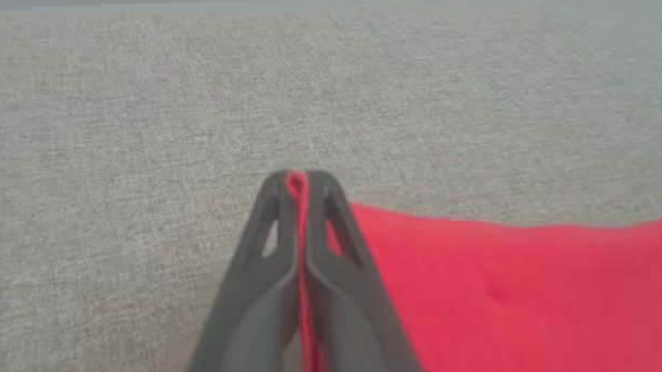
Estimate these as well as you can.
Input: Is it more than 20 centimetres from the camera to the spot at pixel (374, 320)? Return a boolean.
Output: false
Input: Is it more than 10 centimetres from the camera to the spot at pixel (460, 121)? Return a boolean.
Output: true
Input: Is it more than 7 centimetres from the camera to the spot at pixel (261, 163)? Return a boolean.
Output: true
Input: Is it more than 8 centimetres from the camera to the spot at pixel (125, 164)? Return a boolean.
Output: true
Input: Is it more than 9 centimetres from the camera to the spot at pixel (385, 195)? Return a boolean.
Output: true
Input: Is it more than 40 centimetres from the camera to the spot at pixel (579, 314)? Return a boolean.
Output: false
